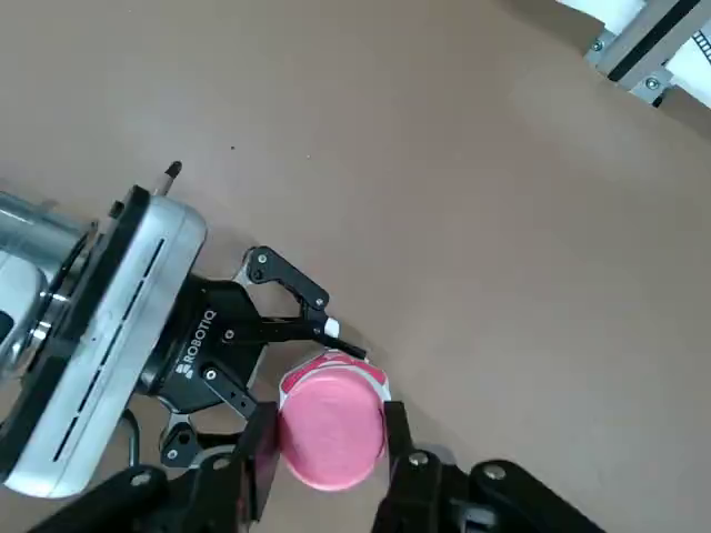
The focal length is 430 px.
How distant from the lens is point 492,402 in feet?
1.131

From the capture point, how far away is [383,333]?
0.354 metres

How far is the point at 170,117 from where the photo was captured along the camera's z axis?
1.263ft

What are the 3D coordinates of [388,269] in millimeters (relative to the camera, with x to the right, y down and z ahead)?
(26, 1, 361)

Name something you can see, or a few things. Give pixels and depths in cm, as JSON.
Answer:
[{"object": "drink bottle", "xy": [372, 378], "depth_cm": 16.6}, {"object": "pink cap", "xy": [328, 434], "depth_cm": 14.9}]

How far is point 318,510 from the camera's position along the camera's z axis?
336 mm

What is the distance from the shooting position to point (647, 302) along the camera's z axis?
354 mm

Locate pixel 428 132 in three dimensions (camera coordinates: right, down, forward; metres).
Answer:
(0.063, -0.119, 0.378)

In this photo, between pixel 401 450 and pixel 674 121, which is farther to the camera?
pixel 674 121

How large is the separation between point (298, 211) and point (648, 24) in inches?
12.59

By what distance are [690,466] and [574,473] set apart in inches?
3.54

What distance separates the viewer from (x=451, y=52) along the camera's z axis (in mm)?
388

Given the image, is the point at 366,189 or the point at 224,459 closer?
the point at 224,459

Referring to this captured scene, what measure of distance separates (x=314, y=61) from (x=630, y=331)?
358 millimetres

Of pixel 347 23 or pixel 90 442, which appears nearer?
pixel 90 442

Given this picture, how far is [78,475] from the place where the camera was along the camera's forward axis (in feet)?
0.519

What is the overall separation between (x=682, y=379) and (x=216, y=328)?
362mm

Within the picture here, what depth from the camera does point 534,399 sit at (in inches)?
13.56
